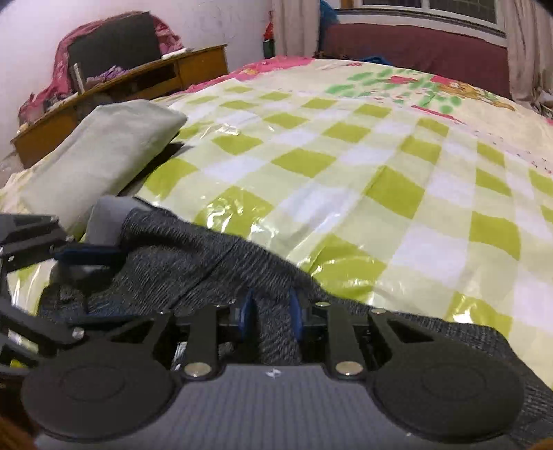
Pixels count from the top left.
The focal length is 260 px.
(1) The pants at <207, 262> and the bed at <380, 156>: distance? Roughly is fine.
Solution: 9 inches.
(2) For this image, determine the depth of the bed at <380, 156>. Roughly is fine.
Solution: 11 inches.
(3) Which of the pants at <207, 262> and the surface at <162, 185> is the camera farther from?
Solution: The surface at <162, 185>.
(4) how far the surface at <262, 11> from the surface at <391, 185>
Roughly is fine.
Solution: 101 inches.
